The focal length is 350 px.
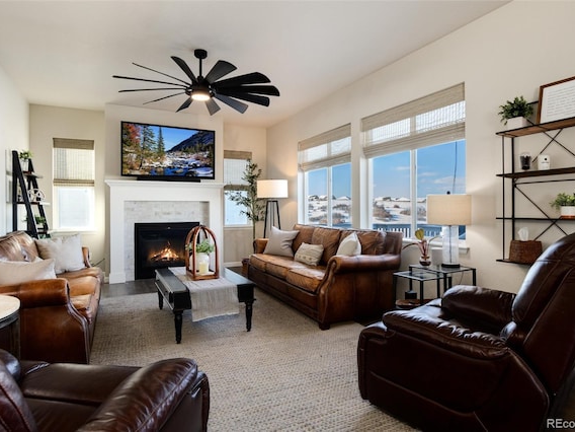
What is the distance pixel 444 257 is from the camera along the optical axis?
11.0 feet

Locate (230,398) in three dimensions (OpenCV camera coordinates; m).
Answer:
(-0.36, 1.14, 2.22)

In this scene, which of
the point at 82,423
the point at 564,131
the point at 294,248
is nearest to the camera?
the point at 82,423

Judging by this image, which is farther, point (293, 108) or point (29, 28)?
point (293, 108)

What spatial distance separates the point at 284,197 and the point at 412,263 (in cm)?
291

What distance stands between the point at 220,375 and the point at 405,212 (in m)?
2.83

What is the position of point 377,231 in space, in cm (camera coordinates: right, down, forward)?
(103, 18, 406)

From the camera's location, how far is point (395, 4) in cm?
298

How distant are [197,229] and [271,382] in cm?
177

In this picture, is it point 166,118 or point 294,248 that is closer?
point 294,248

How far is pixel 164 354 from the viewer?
9.51 ft

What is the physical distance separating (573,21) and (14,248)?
4.88 meters

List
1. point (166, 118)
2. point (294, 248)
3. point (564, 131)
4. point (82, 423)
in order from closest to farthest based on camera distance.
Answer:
1. point (82, 423)
2. point (564, 131)
3. point (294, 248)
4. point (166, 118)

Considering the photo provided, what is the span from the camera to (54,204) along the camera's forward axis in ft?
19.7

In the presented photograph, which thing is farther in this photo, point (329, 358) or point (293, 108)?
point (293, 108)

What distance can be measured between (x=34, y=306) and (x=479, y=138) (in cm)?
382

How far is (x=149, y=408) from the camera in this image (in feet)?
3.58

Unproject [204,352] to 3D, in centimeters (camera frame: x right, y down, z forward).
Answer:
(-68, 113, 294)

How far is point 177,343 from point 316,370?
4.24 ft

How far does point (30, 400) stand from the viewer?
1353 mm

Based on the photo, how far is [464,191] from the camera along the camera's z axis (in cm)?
354

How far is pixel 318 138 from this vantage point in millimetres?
5678

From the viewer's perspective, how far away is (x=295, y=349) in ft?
9.78
